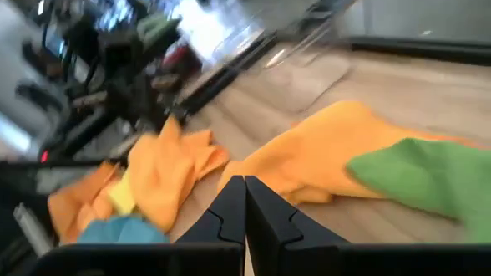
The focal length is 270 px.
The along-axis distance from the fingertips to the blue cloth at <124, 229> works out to 25 cm.
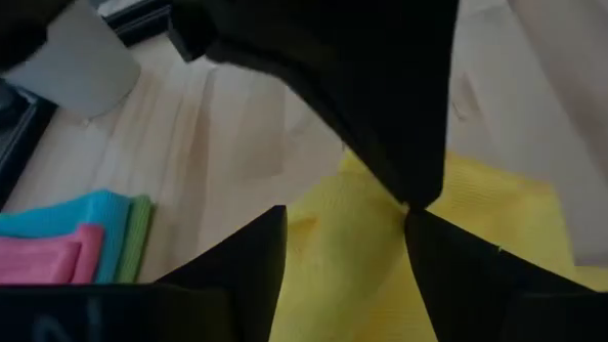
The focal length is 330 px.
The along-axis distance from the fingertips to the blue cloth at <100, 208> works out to 11 cm.
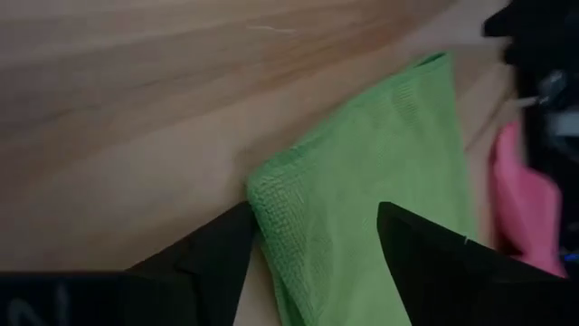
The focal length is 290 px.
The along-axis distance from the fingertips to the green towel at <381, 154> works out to 5 cm.
